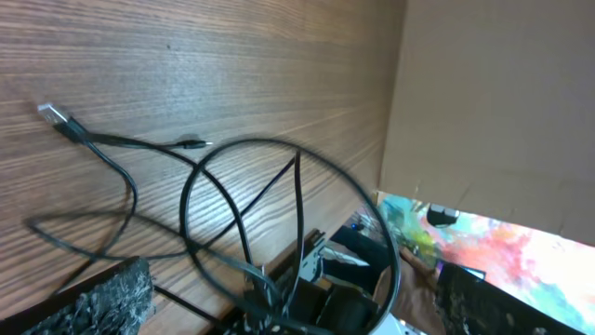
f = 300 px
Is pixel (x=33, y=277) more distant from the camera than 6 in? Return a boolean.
true
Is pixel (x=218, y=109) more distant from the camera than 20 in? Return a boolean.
false
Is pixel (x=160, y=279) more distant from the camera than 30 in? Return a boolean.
false
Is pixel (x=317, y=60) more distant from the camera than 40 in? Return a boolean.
false
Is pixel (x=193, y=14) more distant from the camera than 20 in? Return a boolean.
false
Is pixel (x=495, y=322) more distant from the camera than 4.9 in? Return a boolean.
false
